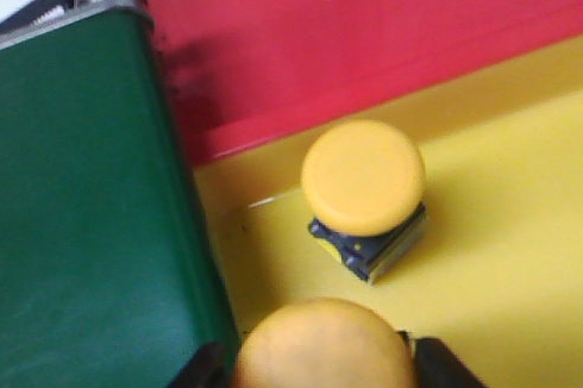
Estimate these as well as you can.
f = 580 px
the yellow cap at (363, 174) grip opening (mm): 38
more remote of the yellow tray at (556, 267) and the yellow cap at (363, 174): yellow tray
